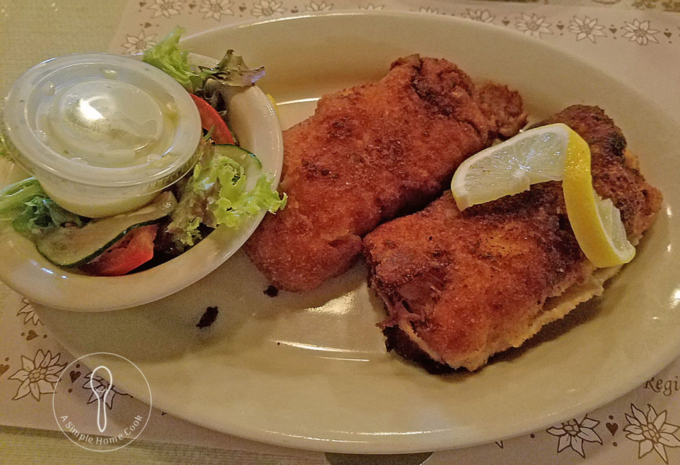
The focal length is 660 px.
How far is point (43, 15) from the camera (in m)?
0.398
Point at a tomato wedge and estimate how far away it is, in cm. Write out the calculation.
Pixel: (125, 253)
Edges: (88, 273), (158, 228)
Span in pixels = √((158 - 88)² + (273 - 228)²) = 83 px
Real span ≈ 3.2 cm
Distance = focal length · real span / span in pixels = 660 · 3.2 / 83 = 25.4 cm
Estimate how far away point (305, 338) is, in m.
0.294
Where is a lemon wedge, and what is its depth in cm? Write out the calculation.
Pixel: (544, 167)
Edges: (482, 150), (634, 249)
Span in pixels = √((634 - 482)² + (249 - 150)²) = 181 px
Real span ≈ 7.6 cm
Distance = focal length · real span / span in pixels = 660 · 7.6 / 181 = 27.7 cm
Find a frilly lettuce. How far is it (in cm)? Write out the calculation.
Pixel: (198, 76)
Edges: (143, 53), (261, 76)
Span in pixels = √((261 - 143)² + (76 - 53)²) = 120 px
Real span ≈ 5.5 cm
Distance = focal length · real span / span in pixels = 660 · 5.5 / 120 = 30.2 cm
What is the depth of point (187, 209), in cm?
26.3
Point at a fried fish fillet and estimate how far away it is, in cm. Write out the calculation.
Pixel: (499, 259)
Edges: (386, 330), (637, 171)
Span in pixels = √((637 - 386)² + (330 - 171)²) = 297 px
Real span ≈ 12.5 cm
Distance = focal length · real span / span in pixels = 660 · 12.5 / 297 = 27.8 cm
